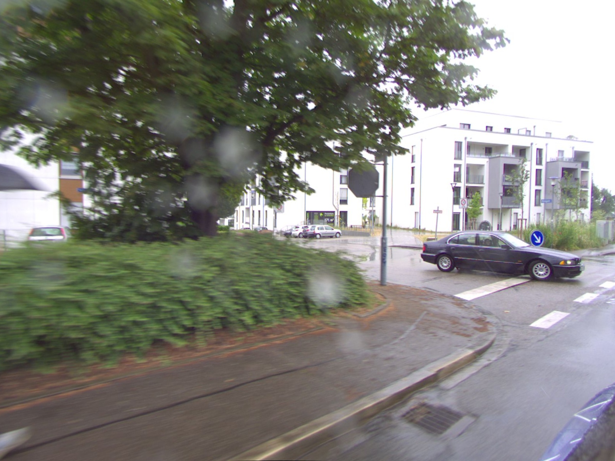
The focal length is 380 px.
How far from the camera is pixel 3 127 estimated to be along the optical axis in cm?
743

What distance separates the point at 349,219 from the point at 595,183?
128 feet

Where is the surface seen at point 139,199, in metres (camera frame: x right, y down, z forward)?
(-3.29, -0.59, 7.23)

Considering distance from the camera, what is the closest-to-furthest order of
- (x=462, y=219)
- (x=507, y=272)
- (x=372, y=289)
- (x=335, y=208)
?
1. (x=372, y=289)
2. (x=507, y=272)
3. (x=462, y=219)
4. (x=335, y=208)

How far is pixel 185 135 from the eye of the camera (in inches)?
281

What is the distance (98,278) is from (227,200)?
3395cm

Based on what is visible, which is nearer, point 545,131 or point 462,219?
point 462,219

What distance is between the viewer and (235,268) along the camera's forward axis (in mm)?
4500

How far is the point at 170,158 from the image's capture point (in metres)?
6.82

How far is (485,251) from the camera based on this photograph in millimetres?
12670

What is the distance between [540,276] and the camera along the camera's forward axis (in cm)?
1156

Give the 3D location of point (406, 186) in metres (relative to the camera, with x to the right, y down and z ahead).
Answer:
(14.45, -6.17, 57.09)

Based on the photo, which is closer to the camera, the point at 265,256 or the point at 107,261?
the point at 107,261

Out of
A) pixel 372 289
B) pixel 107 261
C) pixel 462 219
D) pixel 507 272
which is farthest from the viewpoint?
pixel 462 219

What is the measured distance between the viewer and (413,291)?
28.6ft

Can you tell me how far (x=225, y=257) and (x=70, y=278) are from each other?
172 cm

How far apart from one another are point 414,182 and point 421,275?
45.6 metres

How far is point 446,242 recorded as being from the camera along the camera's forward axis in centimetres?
1367

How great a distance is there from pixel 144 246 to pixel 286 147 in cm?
382

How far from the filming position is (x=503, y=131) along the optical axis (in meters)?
55.0

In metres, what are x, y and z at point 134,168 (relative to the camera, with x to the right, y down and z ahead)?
(-2.89, -1.00, 6.17)

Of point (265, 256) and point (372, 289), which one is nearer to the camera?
point (265, 256)

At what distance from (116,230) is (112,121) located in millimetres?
3416
